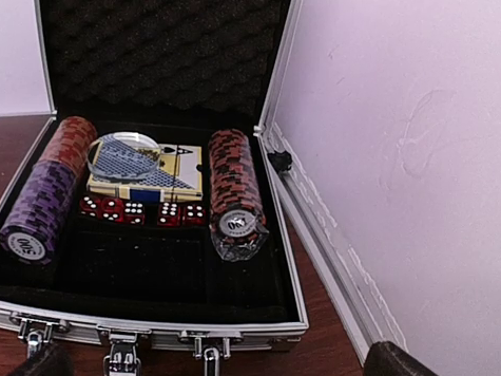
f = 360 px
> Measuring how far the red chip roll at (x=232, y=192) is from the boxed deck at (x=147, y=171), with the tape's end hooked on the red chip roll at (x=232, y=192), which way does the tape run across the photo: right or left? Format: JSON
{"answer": "left"}
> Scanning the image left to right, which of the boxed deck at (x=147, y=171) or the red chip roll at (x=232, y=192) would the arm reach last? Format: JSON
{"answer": "the red chip roll"}
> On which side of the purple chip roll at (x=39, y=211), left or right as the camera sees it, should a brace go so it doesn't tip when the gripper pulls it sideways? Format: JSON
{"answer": "right"}
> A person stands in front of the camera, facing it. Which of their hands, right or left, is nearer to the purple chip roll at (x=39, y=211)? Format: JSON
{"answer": "right"}
